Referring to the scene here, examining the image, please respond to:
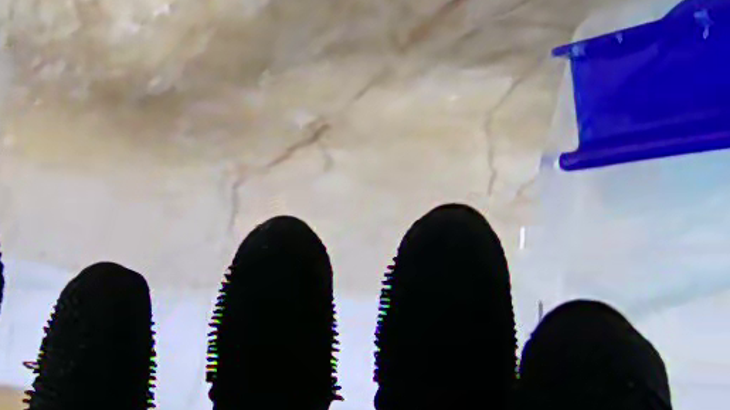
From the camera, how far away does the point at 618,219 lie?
0.18 metres

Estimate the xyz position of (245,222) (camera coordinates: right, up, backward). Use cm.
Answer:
(-7.4, -1.1, -47.0)

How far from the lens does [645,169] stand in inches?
6.81

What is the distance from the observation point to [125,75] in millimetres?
285

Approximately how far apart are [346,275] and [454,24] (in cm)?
37.3

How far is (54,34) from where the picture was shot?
26.1cm

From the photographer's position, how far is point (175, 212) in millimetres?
472

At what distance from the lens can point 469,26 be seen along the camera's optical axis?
22.5 centimetres

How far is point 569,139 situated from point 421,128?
0.11 m

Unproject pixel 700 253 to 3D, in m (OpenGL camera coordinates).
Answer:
(0.065, -0.010, -0.168)

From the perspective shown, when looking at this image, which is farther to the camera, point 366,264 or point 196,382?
point 196,382

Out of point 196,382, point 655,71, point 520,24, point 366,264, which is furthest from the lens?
point 196,382

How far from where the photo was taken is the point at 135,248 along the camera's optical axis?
62.5 centimetres

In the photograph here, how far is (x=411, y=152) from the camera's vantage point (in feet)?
1.05

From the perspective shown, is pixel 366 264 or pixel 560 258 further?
pixel 366 264

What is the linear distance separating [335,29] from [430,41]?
0.03 metres

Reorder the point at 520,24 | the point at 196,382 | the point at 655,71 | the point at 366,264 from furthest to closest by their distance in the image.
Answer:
1. the point at 196,382
2. the point at 366,264
3. the point at 520,24
4. the point at 655,71

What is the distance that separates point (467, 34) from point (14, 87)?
193 mm

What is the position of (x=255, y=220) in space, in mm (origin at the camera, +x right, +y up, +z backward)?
(-67, -10, -466)

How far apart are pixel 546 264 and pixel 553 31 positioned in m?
0.07

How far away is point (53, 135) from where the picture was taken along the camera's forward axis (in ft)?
1.20

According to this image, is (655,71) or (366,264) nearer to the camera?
(655,71)

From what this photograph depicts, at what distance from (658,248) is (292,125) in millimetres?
169
